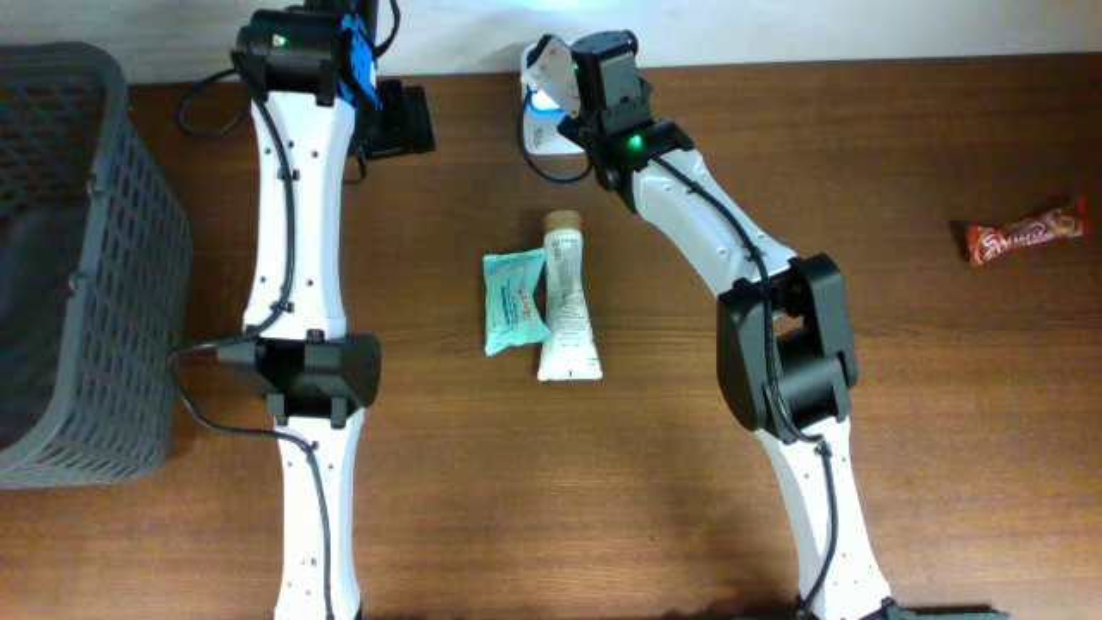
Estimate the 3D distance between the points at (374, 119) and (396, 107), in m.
0.049
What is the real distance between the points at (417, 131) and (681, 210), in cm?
27.6
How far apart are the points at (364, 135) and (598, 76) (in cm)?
22.4
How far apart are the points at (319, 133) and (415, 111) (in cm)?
21.6
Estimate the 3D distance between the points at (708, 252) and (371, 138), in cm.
32.7
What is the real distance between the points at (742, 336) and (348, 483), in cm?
36.2
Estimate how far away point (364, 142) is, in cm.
72.3
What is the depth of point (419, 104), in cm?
76.7
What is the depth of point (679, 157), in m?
0.700
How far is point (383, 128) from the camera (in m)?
0.740
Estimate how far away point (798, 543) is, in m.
0.685
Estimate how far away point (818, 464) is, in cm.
62.3
